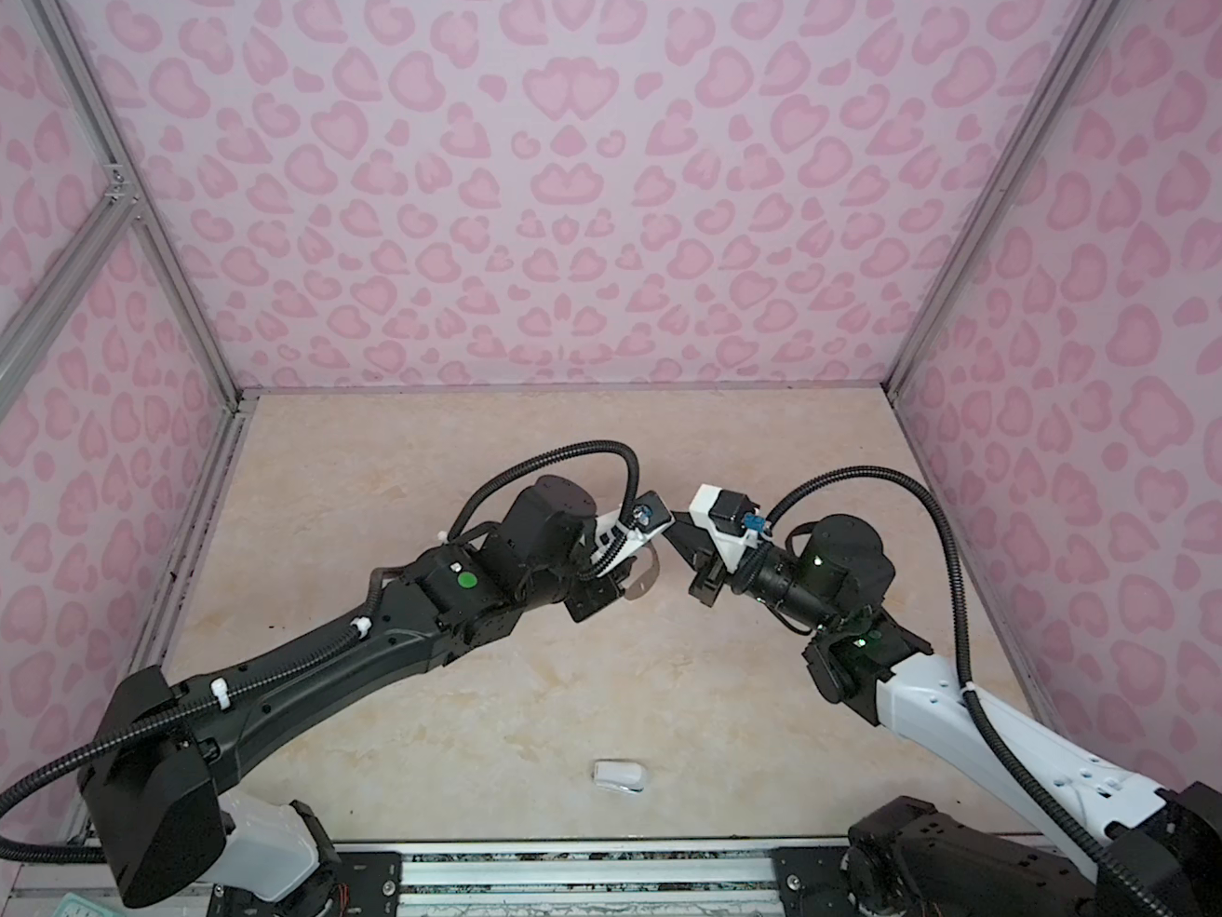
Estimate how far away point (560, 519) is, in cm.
56.3
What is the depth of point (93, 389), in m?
0.902
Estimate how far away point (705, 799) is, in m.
0.810
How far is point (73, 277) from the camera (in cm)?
80.6
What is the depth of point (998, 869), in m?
0.541
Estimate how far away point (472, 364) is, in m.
1.226
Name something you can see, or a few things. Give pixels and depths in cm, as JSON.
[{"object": "small white plastic object", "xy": [612, 774], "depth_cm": 81.0}, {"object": "aluminium base rail", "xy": [960, 896], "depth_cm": 58.1}]
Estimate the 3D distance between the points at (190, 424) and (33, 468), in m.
0.357
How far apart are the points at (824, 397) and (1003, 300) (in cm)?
29.8
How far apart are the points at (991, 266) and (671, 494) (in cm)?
56.8
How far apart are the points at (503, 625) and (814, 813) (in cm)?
52.3
